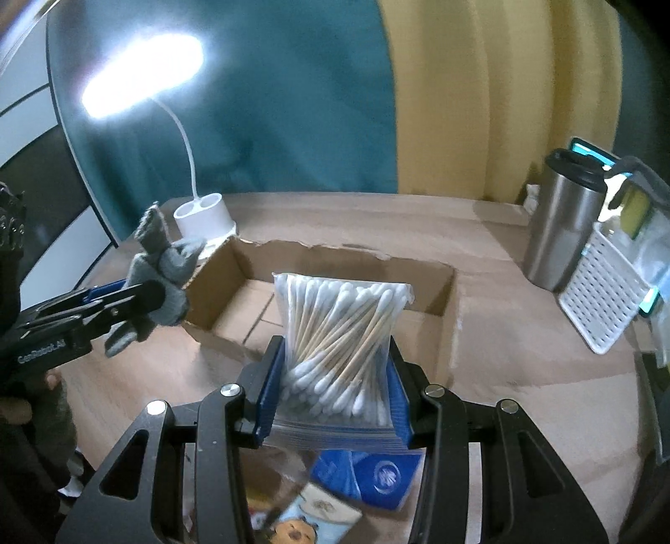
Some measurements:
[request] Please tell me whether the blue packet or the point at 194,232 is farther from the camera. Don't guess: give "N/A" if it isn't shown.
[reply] The point at 194,232
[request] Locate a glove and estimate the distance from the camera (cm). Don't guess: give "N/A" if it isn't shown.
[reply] 161,268, 15 centimeters
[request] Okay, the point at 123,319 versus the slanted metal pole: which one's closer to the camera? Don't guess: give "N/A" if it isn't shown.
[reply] N/A
